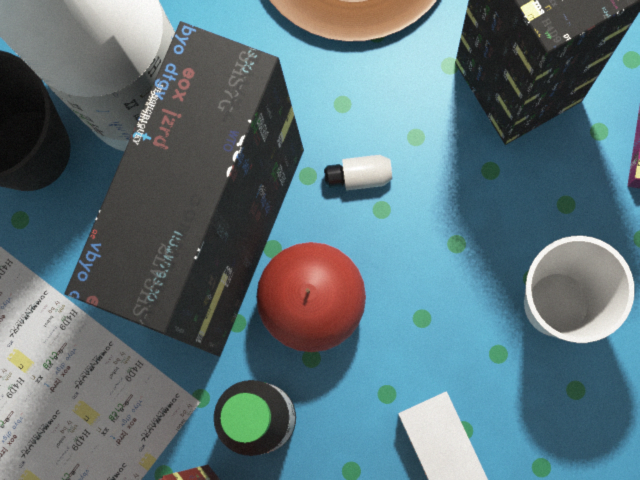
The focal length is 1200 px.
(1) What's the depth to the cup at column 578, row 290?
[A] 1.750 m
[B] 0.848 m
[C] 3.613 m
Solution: [B]
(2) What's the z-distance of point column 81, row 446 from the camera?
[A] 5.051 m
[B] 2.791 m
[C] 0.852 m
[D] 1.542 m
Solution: [C]
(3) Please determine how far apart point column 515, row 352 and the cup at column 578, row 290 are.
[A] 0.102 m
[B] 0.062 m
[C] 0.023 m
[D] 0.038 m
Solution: [B]
